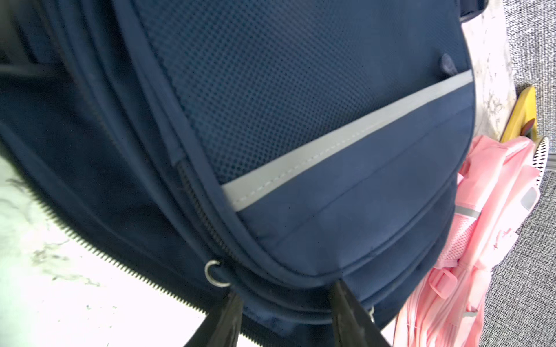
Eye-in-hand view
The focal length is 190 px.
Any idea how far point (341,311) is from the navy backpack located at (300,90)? roughly 8.3 cm
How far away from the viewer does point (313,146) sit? roughly 7.6 cm
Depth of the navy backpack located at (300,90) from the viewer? roughly 7.6 cm
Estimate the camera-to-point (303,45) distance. roughly 7.6 cm
